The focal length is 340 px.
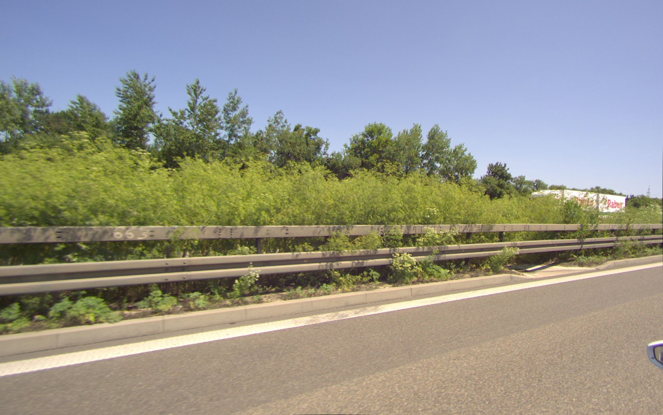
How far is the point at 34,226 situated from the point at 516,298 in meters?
7.12

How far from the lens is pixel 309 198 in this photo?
21.7 feet

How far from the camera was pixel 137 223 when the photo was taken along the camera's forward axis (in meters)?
4.80

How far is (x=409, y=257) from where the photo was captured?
21.5ft

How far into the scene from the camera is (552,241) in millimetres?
9848

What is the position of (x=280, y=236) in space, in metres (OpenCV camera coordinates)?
(-0.97, 0.46, 6.15)

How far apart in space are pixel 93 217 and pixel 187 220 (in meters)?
1.16

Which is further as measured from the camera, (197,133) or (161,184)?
(197,133)

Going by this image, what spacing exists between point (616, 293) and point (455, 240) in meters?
2.99

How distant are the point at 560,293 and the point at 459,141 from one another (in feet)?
148

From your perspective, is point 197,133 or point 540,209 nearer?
point 540,209

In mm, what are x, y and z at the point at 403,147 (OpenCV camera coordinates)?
(8734, -7581, 42649)

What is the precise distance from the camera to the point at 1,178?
406 centimetres

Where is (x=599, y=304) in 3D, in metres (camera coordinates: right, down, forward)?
(4.45, 1.52, 5.70)

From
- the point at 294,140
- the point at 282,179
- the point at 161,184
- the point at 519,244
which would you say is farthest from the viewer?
the point at 294,140

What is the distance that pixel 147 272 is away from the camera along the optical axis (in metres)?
4.50

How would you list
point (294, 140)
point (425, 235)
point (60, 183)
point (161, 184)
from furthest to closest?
point (294, 140)
point (425, 235)
point (161, 184)
point (60, 183)

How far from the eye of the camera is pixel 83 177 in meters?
4.77

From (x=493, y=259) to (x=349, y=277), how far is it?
174 inches

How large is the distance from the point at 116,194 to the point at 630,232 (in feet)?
58.2

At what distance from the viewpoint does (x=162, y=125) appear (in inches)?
1091

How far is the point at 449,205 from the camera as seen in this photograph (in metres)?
7.87

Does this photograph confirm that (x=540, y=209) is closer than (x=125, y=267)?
No
